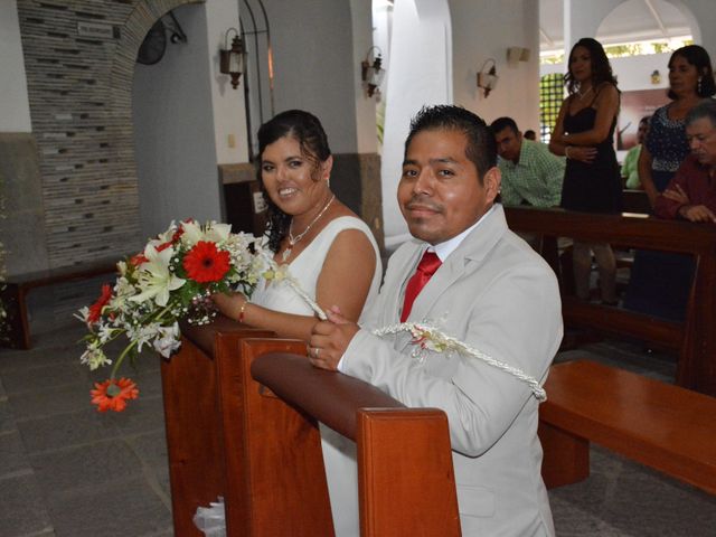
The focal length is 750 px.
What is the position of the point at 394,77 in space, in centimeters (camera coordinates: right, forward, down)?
(58, 1188, -302)

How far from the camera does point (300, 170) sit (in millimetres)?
2457

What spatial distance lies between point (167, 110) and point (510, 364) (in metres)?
7.04

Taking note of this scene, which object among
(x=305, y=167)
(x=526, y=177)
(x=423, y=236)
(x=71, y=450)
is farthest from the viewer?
(x=526, y=177)

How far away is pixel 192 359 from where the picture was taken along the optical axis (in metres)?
2.15

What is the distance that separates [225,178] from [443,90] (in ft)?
16.1

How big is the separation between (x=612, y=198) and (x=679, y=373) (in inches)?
58.4

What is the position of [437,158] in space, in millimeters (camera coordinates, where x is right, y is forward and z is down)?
(160, 1495, -220)

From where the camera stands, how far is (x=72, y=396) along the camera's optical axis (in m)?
4.44

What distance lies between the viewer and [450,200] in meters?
1.50

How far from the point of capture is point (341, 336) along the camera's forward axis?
52.1 inches

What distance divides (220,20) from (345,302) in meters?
5.81

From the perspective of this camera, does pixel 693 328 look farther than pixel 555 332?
Yes

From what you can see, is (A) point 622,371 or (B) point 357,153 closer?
(A) point 622,371

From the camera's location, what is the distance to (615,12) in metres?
16.9

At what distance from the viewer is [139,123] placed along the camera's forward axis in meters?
8.13

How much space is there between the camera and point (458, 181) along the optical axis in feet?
4.90

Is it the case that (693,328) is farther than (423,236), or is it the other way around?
(693,328)

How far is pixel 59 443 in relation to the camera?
373 cm

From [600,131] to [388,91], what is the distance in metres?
7.64

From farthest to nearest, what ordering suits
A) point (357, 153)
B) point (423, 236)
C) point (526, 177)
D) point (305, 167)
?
point (357, 153) → point (526, 177) → point (305, 167) → point (423, 236)

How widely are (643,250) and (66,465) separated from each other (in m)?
3.32

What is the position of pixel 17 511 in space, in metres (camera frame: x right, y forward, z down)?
(-1.36, 3.00, 0.97)
